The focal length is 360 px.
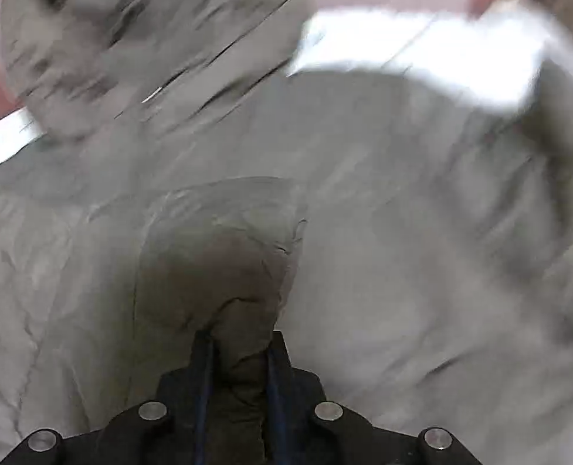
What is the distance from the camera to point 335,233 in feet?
0.664

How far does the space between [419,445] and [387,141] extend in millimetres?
194

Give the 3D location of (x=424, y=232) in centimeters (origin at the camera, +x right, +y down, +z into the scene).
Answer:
(7.8, 0.0, 19.4)

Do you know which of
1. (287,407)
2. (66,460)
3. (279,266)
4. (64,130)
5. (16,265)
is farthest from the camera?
(64,130)

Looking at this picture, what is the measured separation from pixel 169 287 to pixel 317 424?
7.9cm

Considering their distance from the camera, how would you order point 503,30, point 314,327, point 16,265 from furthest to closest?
point 503,30
point 16,265
point 314,327

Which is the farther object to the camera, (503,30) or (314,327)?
(503,30)

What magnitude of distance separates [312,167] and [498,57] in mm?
284

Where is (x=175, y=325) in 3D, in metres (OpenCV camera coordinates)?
(-0.041, 0.035, 0.126)

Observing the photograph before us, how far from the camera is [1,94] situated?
34.2 cm

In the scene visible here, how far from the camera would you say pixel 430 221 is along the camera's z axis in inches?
7.68

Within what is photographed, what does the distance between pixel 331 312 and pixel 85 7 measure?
1.109 feet

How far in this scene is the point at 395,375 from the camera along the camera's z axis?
16.1 cm

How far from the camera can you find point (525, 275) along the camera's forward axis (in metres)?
0.151

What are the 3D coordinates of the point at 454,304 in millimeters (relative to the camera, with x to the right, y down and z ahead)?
(88, 36, 171)

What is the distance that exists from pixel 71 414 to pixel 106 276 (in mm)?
88

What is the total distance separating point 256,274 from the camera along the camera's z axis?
0.119 meters

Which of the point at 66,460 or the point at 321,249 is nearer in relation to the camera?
the point at 66,460

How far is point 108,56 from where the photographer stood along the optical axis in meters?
0.269

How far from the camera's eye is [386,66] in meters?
0.305

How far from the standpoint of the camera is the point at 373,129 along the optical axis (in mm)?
231

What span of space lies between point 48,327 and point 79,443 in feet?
0.529

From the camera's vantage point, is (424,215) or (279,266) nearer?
(279,266)
